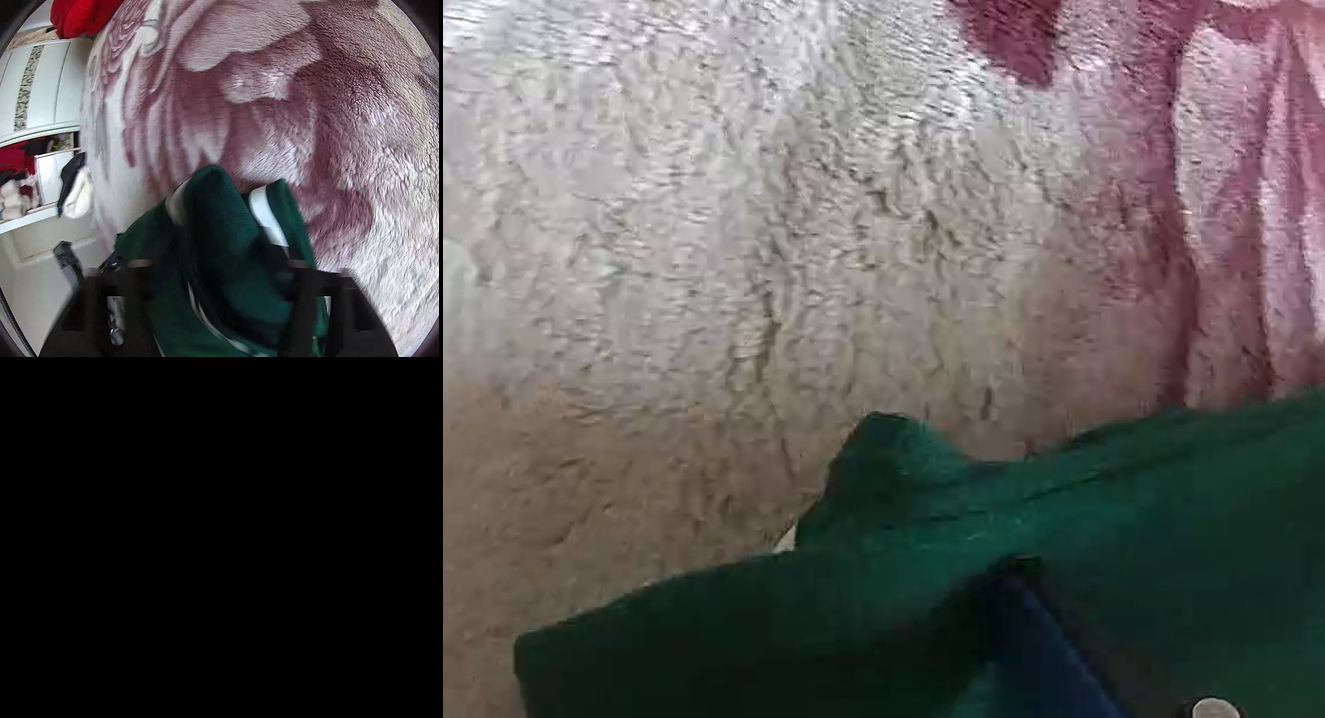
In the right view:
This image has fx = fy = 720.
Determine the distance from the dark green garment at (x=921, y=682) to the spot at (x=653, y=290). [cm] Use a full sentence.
The dark green garment at (x=921, y=682) and the spot at (x=653, y=290) sit about 9.7 centimetres from each other.
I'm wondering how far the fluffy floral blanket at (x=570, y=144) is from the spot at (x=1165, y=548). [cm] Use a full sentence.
A straight line from the spot at (x=1165, y=548) to the fluffy floral blanket at (x=570, y=144) would be 16.0 centimetres long.
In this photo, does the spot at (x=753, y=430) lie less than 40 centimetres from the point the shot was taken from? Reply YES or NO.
YES
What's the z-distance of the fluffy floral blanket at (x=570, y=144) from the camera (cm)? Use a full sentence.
The fluffy floral blanket at (x=570, y=144) lies at roughly 14.2 centimetres from the camera.
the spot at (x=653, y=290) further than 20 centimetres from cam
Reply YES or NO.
NO
